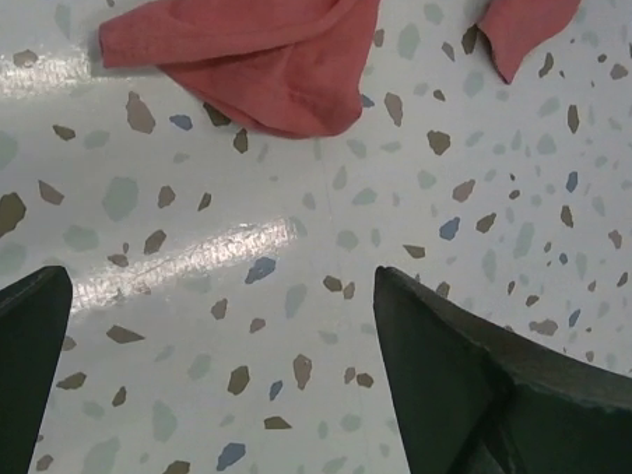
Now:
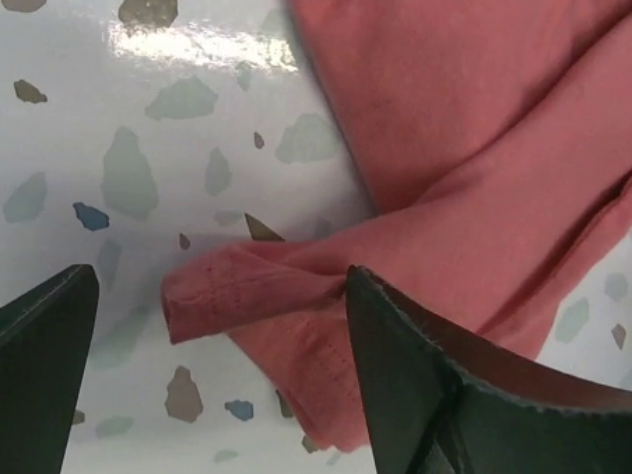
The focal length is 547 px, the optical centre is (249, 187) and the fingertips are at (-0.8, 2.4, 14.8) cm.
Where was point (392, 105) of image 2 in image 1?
out of view
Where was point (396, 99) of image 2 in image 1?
out of view
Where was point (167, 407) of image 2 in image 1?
[129, 123]
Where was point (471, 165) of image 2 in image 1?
out of view
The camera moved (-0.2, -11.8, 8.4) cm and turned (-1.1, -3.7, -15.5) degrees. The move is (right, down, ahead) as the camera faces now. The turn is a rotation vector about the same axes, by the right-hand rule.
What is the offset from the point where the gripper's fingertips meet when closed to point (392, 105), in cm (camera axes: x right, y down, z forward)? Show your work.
Match in image 1: out of view, so can't triangulate
Depth by eye ~ 15.9 cm
Right of the camera = (x - centre x) * depth / focal length = (392 - 249) * 15.9 / 547 = 4.2 cm
Down from the camera = (y - centre y) * depth / focal length = (105 - 187) * 15.9 / 547 = -2.4 cm
From the fingertips = (right, down, depth) - fingertips = (4.2, -2.4, 15.9) - (-0.8, 2.4, 14.8) = (5.0, -4.8, 1.1) cm
Between the fingers? no
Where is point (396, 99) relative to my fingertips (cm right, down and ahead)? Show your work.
Match in image 1: out of view, so can't triangulate
Depth by eye ~ 15.8 cm
Right of the camera = (x - centre x) * depth / focal length = (396 - 249) * 15.8 / 547 = 4.2 cm
Down from the camera = (y - centre y) * depth / focal length = (99 - 187) * 15.8 / 547 = -2.5 cm
From the fingertips = (right, down, depth) - fingertips = (4.2, -2.5, 15.8) - (-0.8, 2.4, 14.8) = (5.0, -4.9, 1.0) cm
Between the fingers? no
